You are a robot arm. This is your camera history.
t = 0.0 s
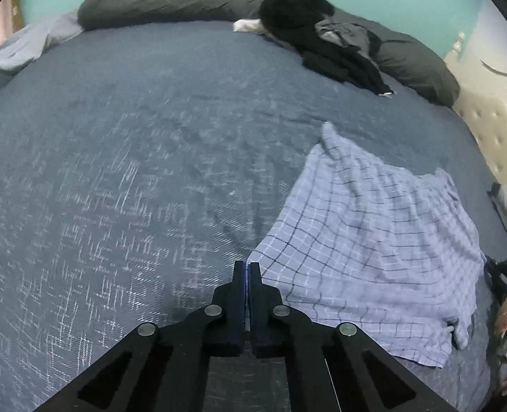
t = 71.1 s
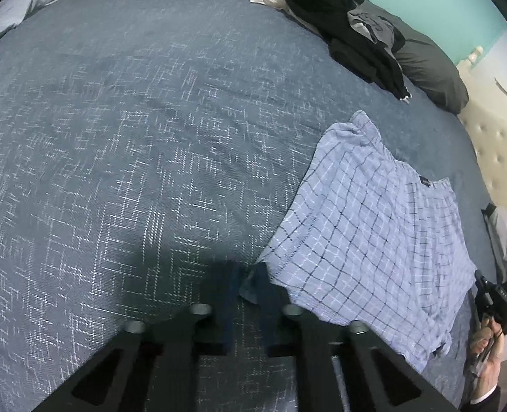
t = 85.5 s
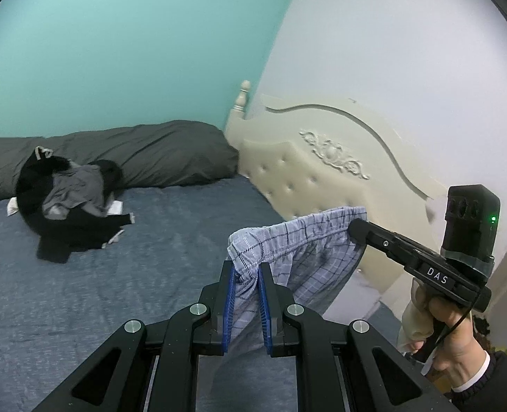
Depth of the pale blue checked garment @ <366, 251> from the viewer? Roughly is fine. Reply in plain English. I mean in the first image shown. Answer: The pale blue checked garment @ <366, 251> sits 0.18 metres from the camera.
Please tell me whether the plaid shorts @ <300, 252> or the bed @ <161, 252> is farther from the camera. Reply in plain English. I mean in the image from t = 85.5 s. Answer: Between the plaid shorts @ <300, 252> and the bed @ <161, 252>, the greater distance from the camera belongs to the bed.
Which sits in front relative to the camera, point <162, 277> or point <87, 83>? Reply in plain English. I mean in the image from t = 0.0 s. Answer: Out of point <162, 277> and point <87, 83>, closest to the camera is point <162, 277>.
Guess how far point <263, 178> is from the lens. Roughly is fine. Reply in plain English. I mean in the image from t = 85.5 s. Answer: Point <263, 178> appears at a camera distance of 1.15 metres.
